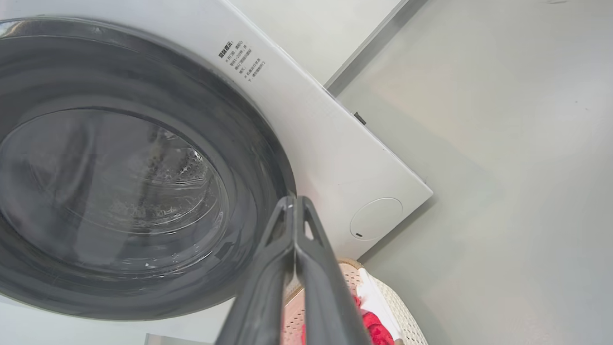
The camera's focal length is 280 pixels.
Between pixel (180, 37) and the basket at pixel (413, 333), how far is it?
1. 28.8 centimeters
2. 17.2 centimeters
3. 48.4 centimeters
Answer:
3. 48.4 centimeters
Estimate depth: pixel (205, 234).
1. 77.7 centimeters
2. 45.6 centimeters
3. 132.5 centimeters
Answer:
2. 45.6 centimeters
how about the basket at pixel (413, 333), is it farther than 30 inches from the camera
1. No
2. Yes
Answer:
1. No
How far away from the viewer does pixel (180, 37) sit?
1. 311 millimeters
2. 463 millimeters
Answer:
1. 311 millimeters
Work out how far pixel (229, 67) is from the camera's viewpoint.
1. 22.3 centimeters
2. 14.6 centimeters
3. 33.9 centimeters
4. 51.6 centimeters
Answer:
3. 33.9 centimeters
